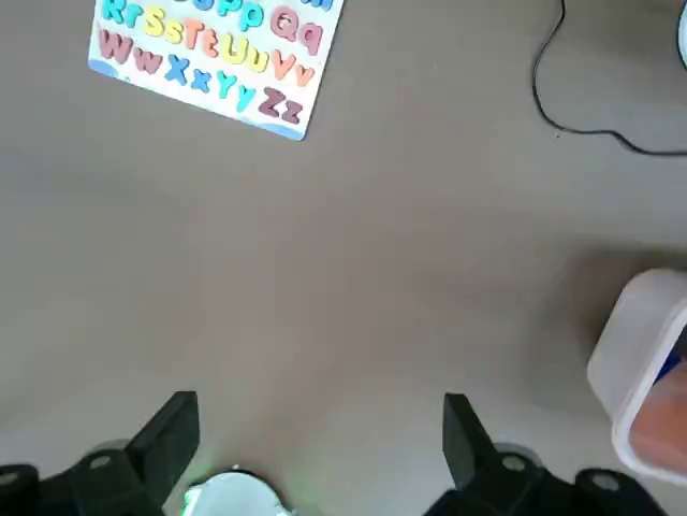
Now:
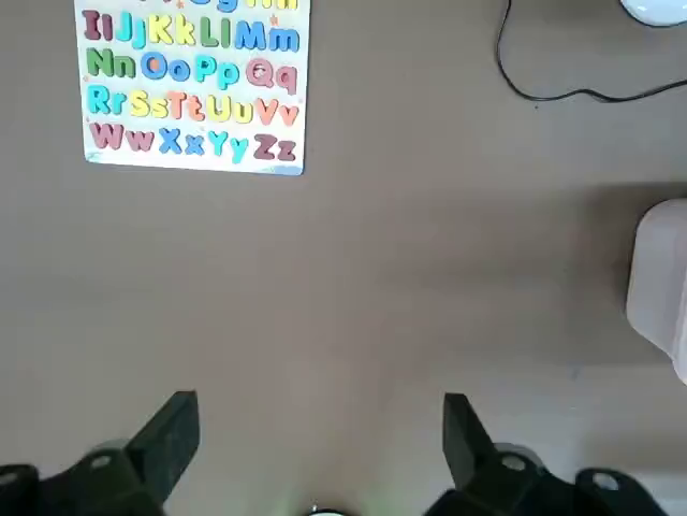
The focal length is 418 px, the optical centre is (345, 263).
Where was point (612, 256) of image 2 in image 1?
[590, 308]
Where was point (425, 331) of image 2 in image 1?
[384, 331]
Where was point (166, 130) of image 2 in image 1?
[176, 57]
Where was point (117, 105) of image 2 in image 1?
[131, 18]
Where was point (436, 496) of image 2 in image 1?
[353, 489]
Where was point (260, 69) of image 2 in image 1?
[285, 19]
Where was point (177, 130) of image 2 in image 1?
[187, 61]
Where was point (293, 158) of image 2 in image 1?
[297, 122]
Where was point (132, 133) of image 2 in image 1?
[140, 51]
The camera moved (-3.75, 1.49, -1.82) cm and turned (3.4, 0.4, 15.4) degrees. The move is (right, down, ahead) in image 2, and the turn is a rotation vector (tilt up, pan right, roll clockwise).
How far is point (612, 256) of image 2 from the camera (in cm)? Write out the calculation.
In image 1: (590, 308)
Lens distortion: small
Corrected for the turn = (590, 308) rotated by (-3.4, -0.4, -15.4) degrees = (593, 266)
Parallax in x = 593 − 612 = -19 px
Pixels from centre = 593 − 345 = 248 px
Depth = (focal length × move right − pixels from centre × move ahead) / parallax = (418 × (-3.75) − 248 × (-1.82)) / (-19) = (-1567.5 − (-451.36)) / (-19) = -1116.14 / (-19) = 58.7 cm
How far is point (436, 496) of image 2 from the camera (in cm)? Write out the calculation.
In image 1: (353, 489)
Lens distortion: small
Corrected for the turn = (353, 489) rotated by (-3.4, -0.4, -15.4) degrees = (415, 511)
Parallax in x = 415 − 436 = -21 px
Pixels from centre = 415 − 345 = 70 px
Depth = (focal length × move right − pixels from centre × move ahead) / parallax = (418 × (-3.75) − 70 × (-1.82)) / (-21) = (-1567.5 − (-127.4)) / (-21) = -1440.1 / (-21) = 68.6 cm
